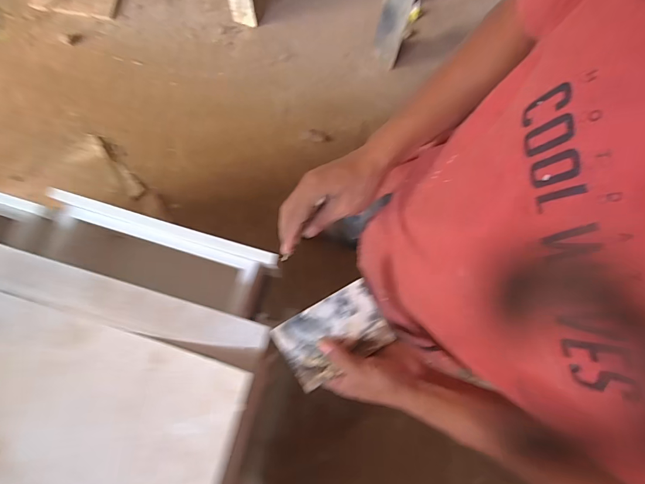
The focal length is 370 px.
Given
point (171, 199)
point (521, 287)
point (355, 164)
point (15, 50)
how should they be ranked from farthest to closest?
point (15, 50)
point (171, 199)
point (355, 164)
point (521, 287)

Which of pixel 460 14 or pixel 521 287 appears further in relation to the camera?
pixel 460 14

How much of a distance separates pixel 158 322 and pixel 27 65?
1.764 meters

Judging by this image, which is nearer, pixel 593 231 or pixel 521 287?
pixel 593 231

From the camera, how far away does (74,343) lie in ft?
1.670

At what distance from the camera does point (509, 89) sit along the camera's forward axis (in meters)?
0.293

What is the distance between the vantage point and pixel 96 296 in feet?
1.702

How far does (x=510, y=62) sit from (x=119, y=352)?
0.597m

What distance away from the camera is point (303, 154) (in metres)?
1.529

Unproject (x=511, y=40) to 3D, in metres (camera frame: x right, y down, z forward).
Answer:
(0.189, -0.201, 0.366)

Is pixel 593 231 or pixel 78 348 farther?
pixel 78 348

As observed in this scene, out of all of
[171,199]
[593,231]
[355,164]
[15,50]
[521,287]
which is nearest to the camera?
[593,231]

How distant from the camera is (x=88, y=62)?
1593 millimetres

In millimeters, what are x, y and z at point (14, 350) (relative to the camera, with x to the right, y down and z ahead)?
(-428, 150, 510)

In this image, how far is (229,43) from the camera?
5.370 ft

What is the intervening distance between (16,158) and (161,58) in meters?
0.746

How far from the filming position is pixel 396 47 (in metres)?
1.612

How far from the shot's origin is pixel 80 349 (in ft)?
1.668

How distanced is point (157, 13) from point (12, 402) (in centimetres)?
172.6

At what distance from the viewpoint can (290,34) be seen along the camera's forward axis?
65.26 inches

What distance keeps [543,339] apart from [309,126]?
1407 mm

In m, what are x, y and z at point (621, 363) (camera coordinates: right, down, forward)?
(0.172, 0.070, 0.212)

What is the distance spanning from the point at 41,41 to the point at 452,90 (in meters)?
1.991
